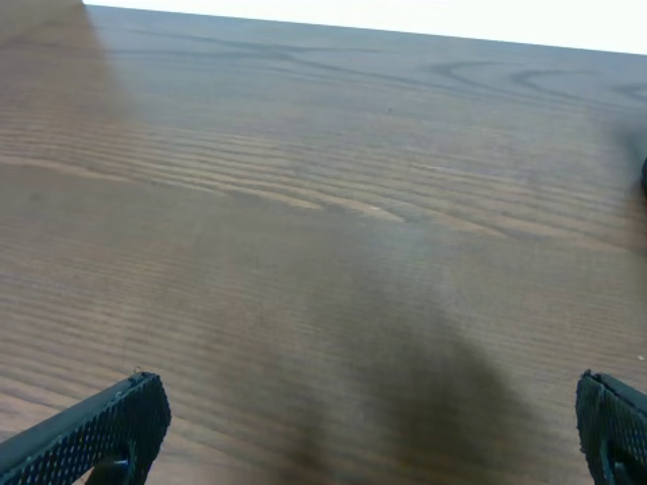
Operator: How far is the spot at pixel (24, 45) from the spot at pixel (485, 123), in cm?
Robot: around 54.8 cm
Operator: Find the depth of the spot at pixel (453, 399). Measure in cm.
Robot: around 22.5 cm
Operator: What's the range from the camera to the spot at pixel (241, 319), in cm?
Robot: around 26.8 cm
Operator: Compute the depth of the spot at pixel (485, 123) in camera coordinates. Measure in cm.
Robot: around 39.9 cm
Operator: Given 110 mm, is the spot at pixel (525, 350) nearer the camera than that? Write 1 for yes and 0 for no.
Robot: 0
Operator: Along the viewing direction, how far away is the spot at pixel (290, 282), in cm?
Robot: around 28.6 cm
